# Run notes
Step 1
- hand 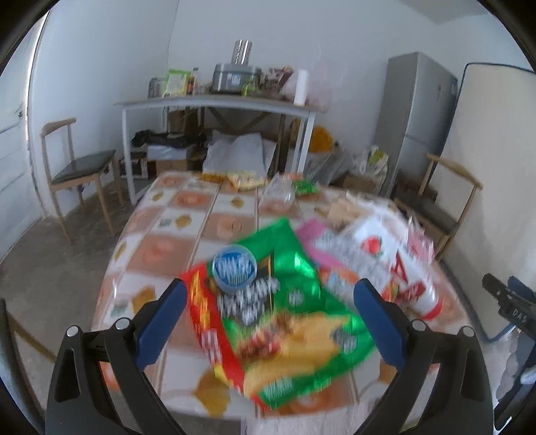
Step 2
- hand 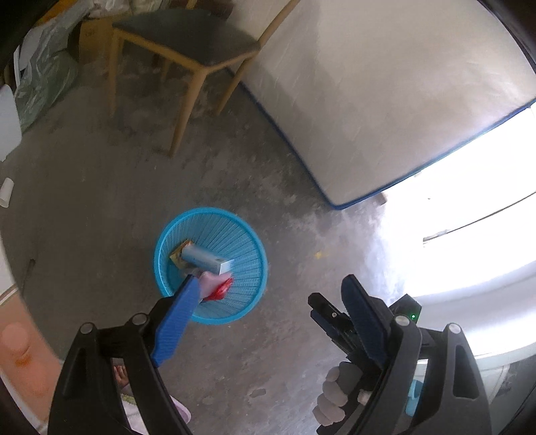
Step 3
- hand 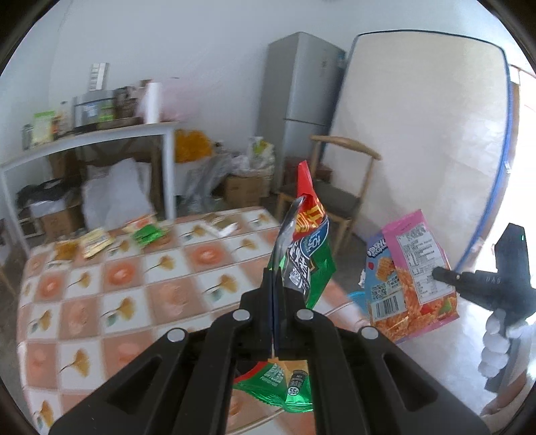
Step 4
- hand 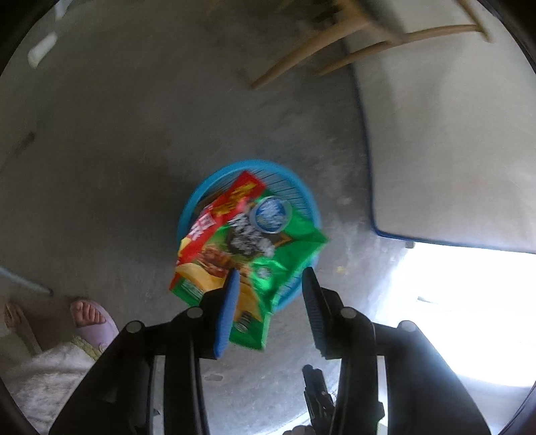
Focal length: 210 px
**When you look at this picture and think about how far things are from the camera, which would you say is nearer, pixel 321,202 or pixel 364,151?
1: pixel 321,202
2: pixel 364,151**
1

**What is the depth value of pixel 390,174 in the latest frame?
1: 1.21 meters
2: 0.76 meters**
2

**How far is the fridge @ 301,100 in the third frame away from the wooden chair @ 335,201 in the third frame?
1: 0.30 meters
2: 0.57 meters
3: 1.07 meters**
3

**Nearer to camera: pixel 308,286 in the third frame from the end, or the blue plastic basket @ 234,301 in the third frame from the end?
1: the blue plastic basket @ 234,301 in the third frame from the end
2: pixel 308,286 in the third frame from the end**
1

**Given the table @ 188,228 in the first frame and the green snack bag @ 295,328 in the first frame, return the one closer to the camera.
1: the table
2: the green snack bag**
2

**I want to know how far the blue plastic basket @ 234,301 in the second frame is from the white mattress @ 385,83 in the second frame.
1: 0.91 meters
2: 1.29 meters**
1

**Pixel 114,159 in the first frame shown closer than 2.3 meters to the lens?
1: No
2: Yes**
2

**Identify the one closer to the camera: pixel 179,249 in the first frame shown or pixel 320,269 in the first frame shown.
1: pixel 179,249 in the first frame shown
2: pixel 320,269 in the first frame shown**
2

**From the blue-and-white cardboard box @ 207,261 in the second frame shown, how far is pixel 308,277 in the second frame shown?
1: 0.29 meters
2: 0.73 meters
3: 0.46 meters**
3

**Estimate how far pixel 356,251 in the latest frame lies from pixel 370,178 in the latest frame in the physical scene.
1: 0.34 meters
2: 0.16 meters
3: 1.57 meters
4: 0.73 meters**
1

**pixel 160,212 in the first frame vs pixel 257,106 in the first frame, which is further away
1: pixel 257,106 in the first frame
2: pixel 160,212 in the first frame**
1

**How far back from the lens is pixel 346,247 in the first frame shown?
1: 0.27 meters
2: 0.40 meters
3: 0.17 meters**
1

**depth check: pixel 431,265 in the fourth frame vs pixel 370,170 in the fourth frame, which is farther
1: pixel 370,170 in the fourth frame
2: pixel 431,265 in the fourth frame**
2

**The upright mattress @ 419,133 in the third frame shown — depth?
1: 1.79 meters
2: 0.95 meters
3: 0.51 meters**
2

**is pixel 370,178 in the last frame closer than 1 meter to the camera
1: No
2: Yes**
2

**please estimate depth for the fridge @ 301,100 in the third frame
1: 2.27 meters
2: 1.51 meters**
2

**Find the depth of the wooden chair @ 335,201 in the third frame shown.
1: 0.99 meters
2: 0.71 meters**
1

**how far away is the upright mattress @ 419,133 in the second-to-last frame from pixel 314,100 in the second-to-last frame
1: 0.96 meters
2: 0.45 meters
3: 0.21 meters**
1

